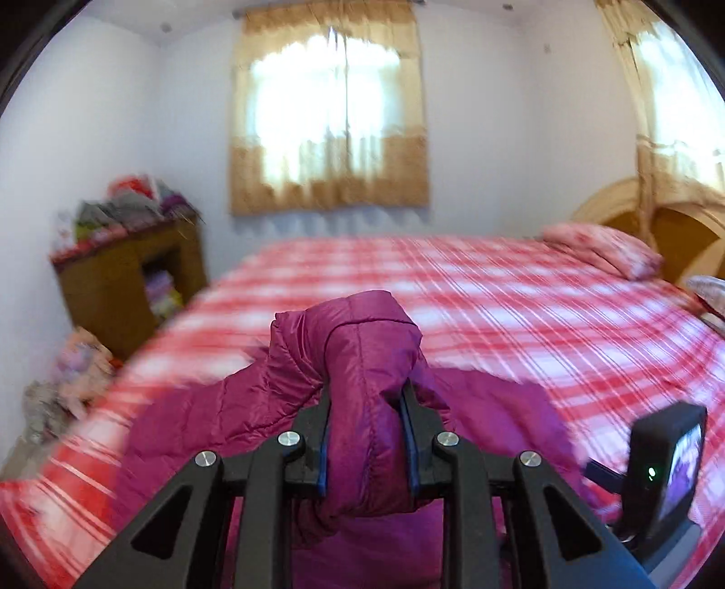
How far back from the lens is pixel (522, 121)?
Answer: about 1.527 metres
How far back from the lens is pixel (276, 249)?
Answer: about 1.086 metres
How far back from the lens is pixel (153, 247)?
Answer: about 1.302 metres
